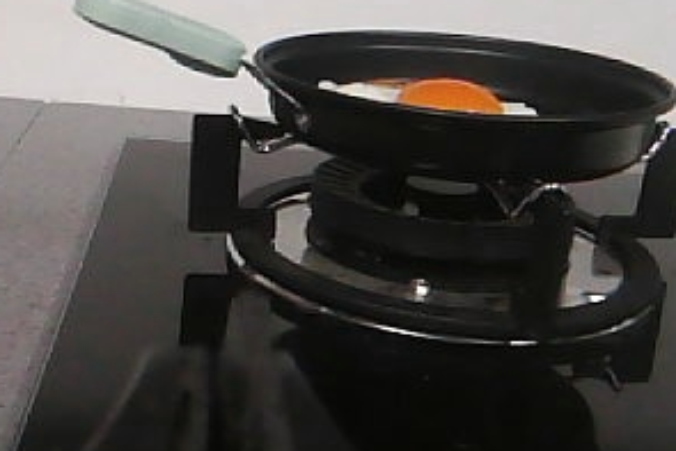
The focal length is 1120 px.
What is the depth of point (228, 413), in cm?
11.1
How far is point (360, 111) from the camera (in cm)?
39.4
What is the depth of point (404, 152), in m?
0.39
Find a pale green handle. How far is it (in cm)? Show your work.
Location: (161, 28)
Endpoints: (74, 0), (243, 64)
Span in the image = sqrt((243 - 74)**2 + (64 - 0)**2) = 181 px
Physical span ~ 6.6 cm
Depth = focal length * physical span / span in the image = 1120 * 6.6 / 181 = 40.8 cm
